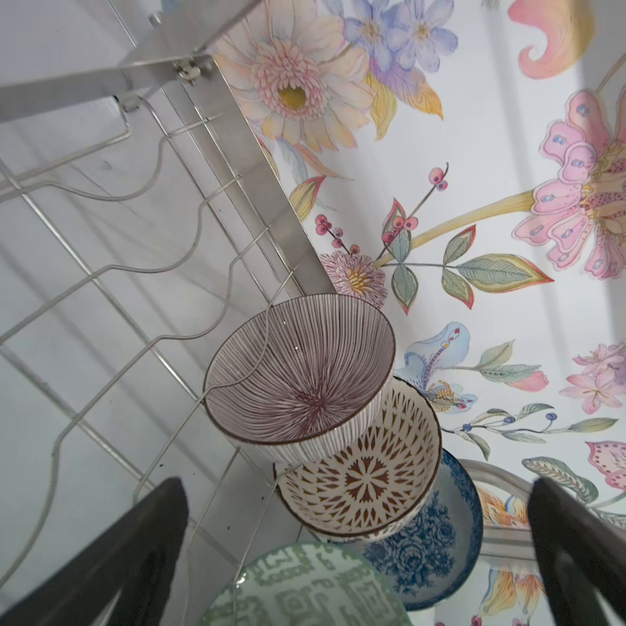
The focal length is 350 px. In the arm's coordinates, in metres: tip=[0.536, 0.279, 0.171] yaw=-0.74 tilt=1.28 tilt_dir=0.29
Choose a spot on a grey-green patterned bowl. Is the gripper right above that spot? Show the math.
Grey-green patterned bowl: at (307, 583)
Spot straight below the gripper: (64, 500)
Gap right in the picture ≈ 0.106 m
Gap up in the picture ≈ -0.039 m
Picture right, in the arm's axes = (cos(yaw), sin(yaw)) = (cos(-0.74), sin(-0.74)) = (0.738, -0.674)
Picture up, in the arm's axes = (-sin(yaw), cos(yaw)) = (0.674, 0.738)
Move = gap right × picture right + gap up × picture up = 0.106 × (0.738, -0.674) + (-0.039) × (0.674, 0.738) = (0.052, -0.100) m
Target = tip + move = (0.536, 0.279) + (0.052, -0.100) = (0.588, 0.179) m
Length of the move = √(0.052² + (-0.100)²) = 0.113 m
Lined up (within 0.02 m)? 0.113 ≥ 0.02, so no
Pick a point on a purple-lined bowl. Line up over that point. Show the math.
Purple-lined bowl: at (303, 407)
Spot straight below the gripper: (64, 500)
Gap right in the picture ≈ 0.093 m
Gap up in the picture ≈ 0.050 m
Picture right, in the arm's axes = (cos(yaw), sin(yaw)) = (cos(-0.74), sin(-0.74)) = (0.738, -0.674)
Picture up, in the arm's axes = (-sin(yaw), cos(yaw)) = (0.674, 0.738)
Move = gap right × picture right + gap up × picture up = 0.093 × (0.738, -0.674) + 0.050 × (0.674, 0.738) = (0.102, -0.026) m
Target = tip + move = (0.536, 0.279) + (0.102, -0.026) = (0.638, 0.253) m
Length of the move = √(0.102² + (-0.026)²) = 0.105 m
Lined up already (within 0.02 m)? 0.105 ≥ 0.02, so no
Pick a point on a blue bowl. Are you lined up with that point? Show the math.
Blue bowl: at (425, 559)
Spot straight below the gripper: (64, 500)
Gap right in the picture ≈ 0.223 m
Gap up in the picture ≈ -0.039 m
Picture right, in the arm's axes = (cos(yaw), sin(yaw)) = (cos(-0.74), sin(-0.74)) = (0.738, -0.674)
Picture up, in the arm's axes = (-sin(yaw), cos(yaw)) = (0.674, 0.738)
Move = gap right × picture right + gap up × picture up = 0.223 × (0.738, -0.674) + (-0.039) × (0.674, 0.738) = (0.138, -0.179) m
Target = tip + move = (0.536, 0.279) + (0.138, -0.179) = (0.674, 0.100) m
Length of the move = √(0.138² + (-0.179)²) = 0.226 m
Lined up (within 0.02 m)? 0.226 ≥ 0.02, so no
